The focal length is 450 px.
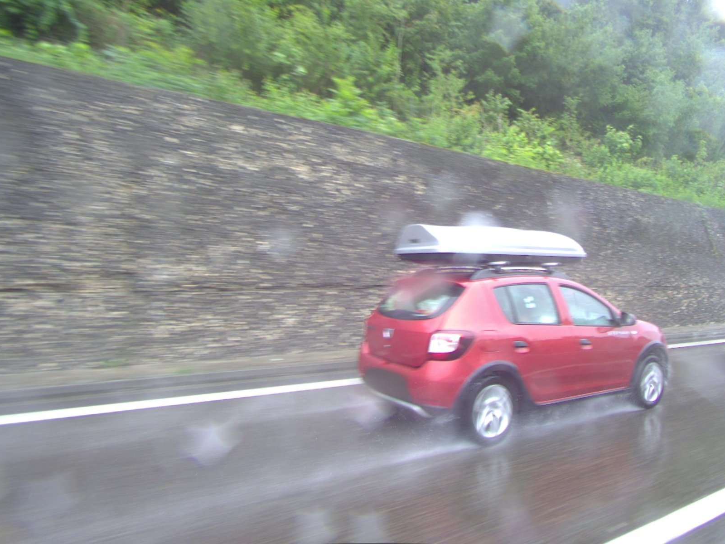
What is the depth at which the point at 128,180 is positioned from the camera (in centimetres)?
669

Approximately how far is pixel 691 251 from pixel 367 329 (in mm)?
15946

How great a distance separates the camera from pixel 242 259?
23.7ft

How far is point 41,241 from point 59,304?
2.72 feet

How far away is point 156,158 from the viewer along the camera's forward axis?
22.7 feet

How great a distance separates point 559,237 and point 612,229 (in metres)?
2.47

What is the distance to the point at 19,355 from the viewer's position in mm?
5637

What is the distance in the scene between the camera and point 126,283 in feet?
21.0

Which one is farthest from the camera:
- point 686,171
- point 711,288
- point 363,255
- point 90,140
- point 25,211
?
point 686,171

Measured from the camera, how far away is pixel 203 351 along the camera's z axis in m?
6.62

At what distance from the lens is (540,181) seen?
11.5 meters

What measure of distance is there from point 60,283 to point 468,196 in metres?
7.78

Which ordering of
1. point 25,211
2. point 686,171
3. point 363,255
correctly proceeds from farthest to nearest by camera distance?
point 686,171 > point 25,211 > point 363,255

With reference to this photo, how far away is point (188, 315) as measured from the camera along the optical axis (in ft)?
21.9

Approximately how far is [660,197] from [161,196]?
15262mm

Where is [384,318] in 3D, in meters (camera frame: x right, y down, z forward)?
(0.18, 0.36, 3.56)

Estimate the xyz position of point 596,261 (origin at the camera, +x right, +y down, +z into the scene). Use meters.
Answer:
(6.36, -0.27, 11.88)

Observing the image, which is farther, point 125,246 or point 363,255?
point 125,246

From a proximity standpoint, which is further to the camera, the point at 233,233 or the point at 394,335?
the point at 233,233

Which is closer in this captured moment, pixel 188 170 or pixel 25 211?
pixel 25 211

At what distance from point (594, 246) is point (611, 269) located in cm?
90

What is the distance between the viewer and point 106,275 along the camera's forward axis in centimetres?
629

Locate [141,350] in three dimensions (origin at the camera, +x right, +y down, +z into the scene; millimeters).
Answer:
(-3046, 1047, 6276)
